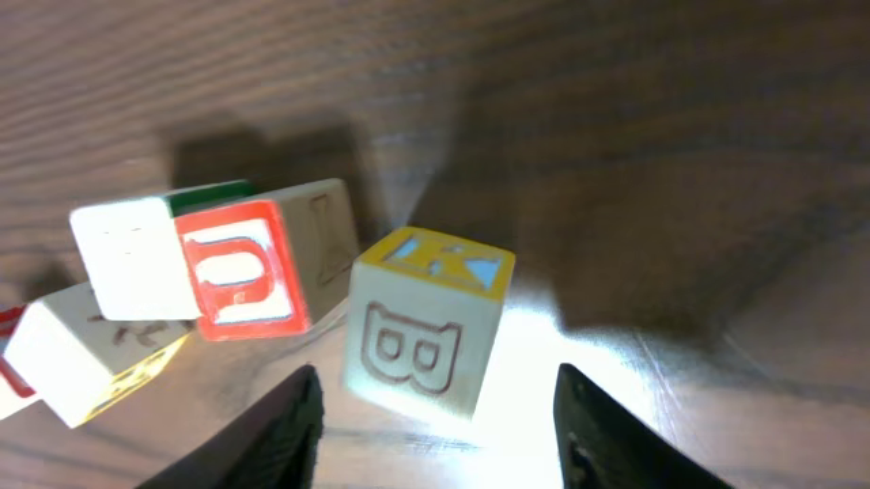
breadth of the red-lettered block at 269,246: 3.9 centimeters.
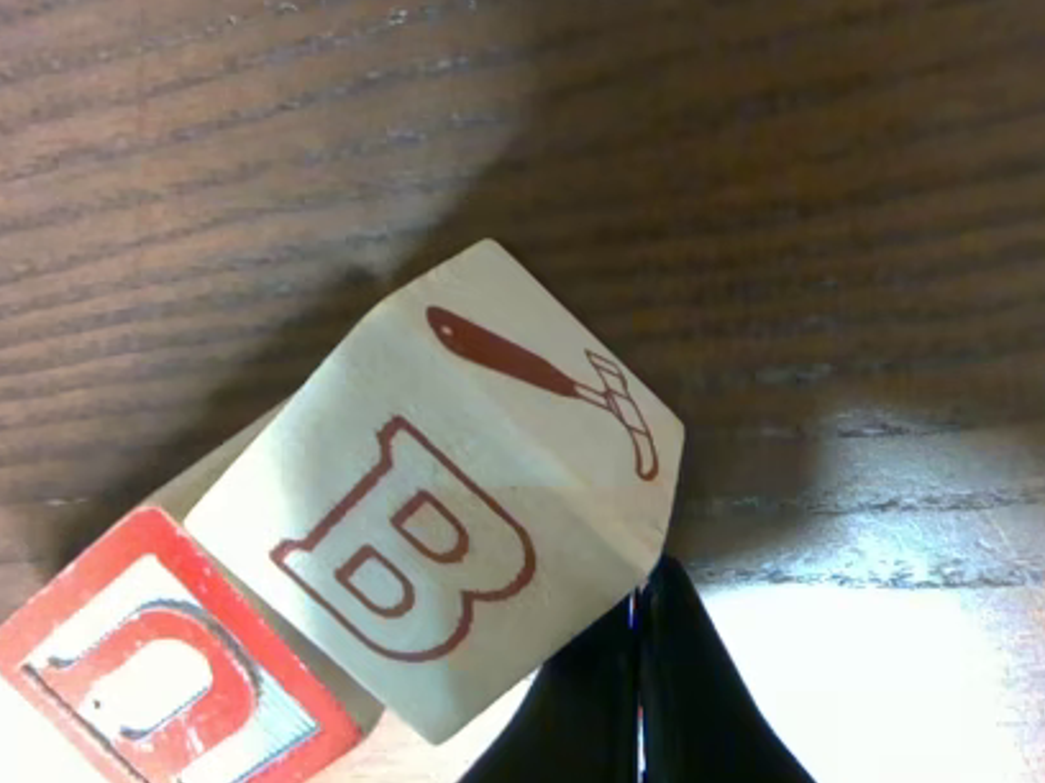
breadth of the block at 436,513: 3.9 centimeters.
